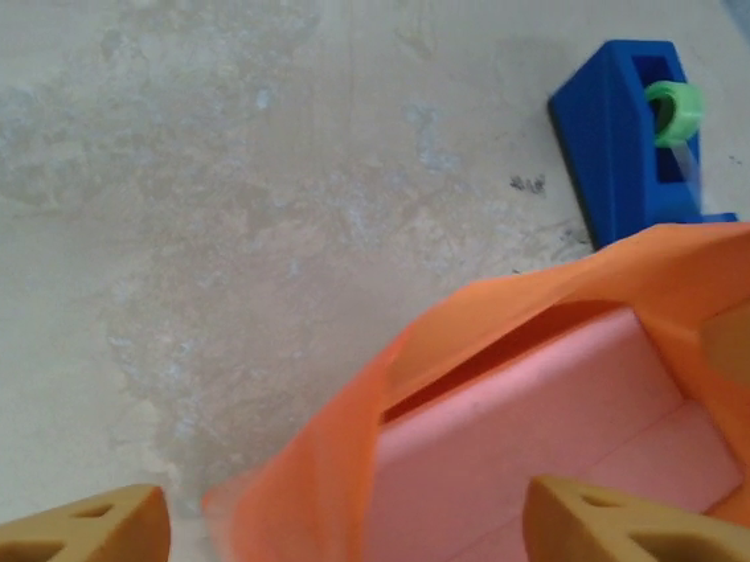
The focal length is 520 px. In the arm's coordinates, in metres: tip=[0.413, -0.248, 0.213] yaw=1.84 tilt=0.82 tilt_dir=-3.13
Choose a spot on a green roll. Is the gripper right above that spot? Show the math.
Green roll: pixel (676, 102)
Spot straight below the gripper: (244, 495)
Offset right in the image ≈ 0.249 m
Offset up in the image ≈ 0.237 m
Image right, in the arm's axes = (cos(yaw), sin(yaw)) = (cos(1.84), sin(1.84)) = (-0.266, 0.964)
Image up, in the arm's axes = (-sin(yaw), cos(yaw)) = (-0.964, -0.266)
Move = offset right × image right + offset up × image up = 0.249 × (-0.266, 0.964) + 0.237 × (-0.964, -0.266) = (-0.295, 0.177) m
Goal = tip + move = (0.413, -0.248) + (-0.295, 0.177) = (0.118, -0.071) m
Length of the move = √((-0.295)² + 0.177²) = 0.344 m
Lined up (within 0.02 m)? 0.344 ≥ 0.02, so no
